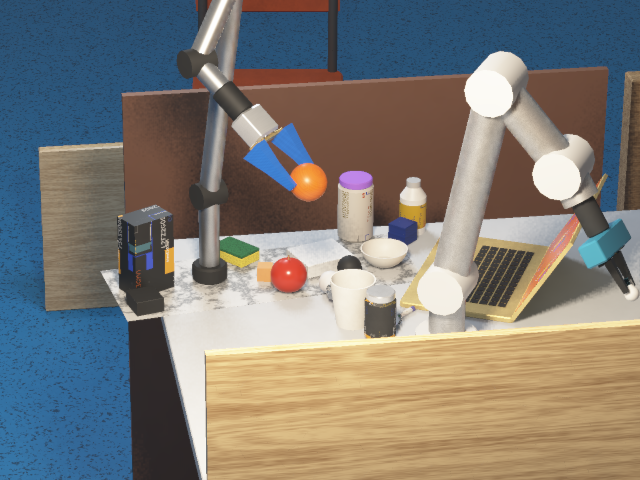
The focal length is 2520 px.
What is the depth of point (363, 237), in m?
5.316
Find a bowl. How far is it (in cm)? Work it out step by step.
Location: (384, 252)
Endpoints: (361, 253), (406, 253)
Span in pixels = 406 - 361 = 45 px
Physical span ≈ 9.3 cm
Distance from the camera = focal length × physical span / span in pixels = 2520 × 9.3 / 45 = 520.8 cm
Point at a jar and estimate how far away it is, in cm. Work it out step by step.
Location: (355, 206)
Endpoints: (354, 242), (356, 171)
Span in pixels = √((356 - 354)² + (242 - 171)²) = 71 px
Physical span ≈ 15.0 cm
Distance from the camera = focal length × physical span / span in pixels = 2520 × 15.0 / 71 = 532.4 cm
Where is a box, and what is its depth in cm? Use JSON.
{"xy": [319, 256], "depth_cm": 520.0}
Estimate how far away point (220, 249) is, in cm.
523.5
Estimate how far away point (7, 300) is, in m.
7.096
